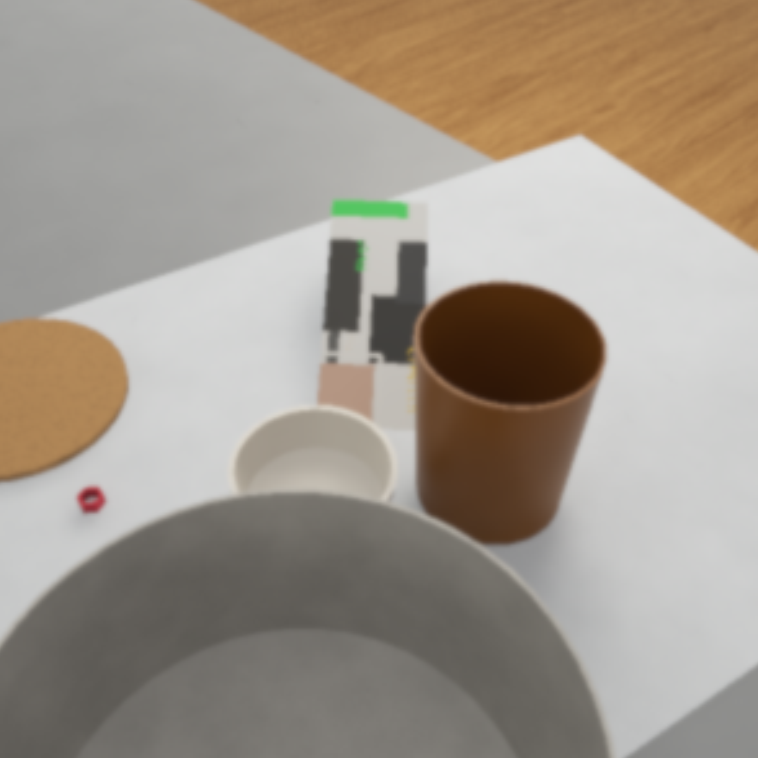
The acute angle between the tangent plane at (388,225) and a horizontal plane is 20 deg.
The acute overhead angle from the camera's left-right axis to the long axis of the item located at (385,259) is 88 deg.
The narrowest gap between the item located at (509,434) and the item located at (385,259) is 0.9 cm.
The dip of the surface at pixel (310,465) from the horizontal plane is 0 deg.
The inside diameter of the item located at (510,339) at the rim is 6.4 cm.
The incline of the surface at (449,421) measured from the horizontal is 87 deg.
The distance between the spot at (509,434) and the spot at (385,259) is 15.4 cm.
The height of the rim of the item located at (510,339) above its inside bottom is 7.7 cm.
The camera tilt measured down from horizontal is 44 deg.
